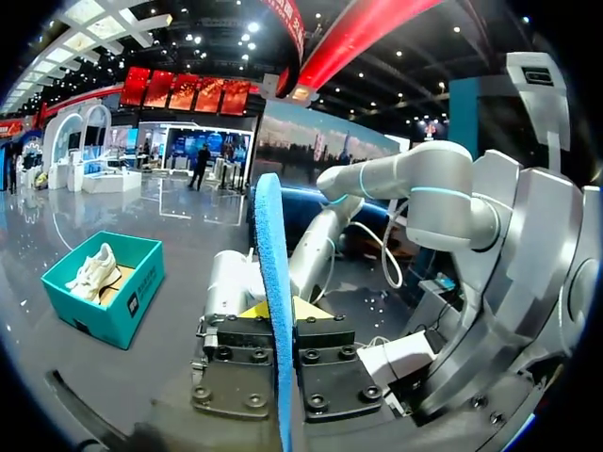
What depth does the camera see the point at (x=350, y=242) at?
3.472 meters

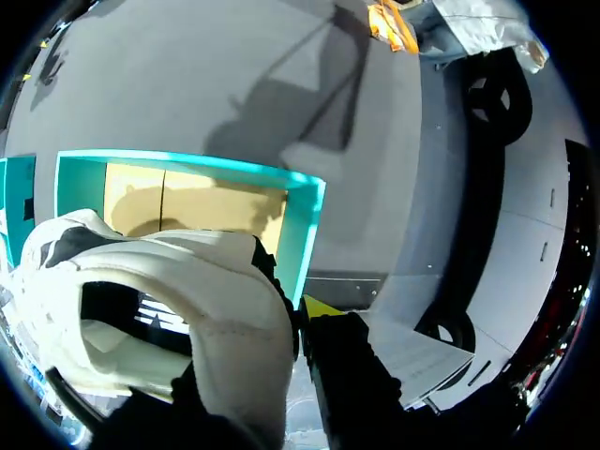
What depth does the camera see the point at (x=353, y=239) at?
0.381 meters

